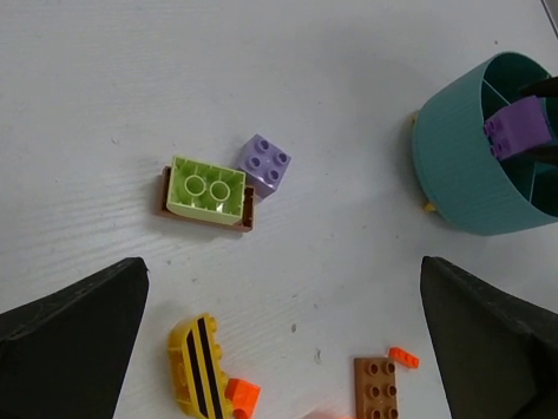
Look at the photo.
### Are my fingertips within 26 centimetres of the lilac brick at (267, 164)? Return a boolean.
True

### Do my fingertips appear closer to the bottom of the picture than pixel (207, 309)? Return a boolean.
False

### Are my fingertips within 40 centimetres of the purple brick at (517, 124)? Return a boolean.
True

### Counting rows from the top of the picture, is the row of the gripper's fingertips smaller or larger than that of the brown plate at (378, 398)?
Smaller

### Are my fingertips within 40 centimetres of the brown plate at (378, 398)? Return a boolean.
True

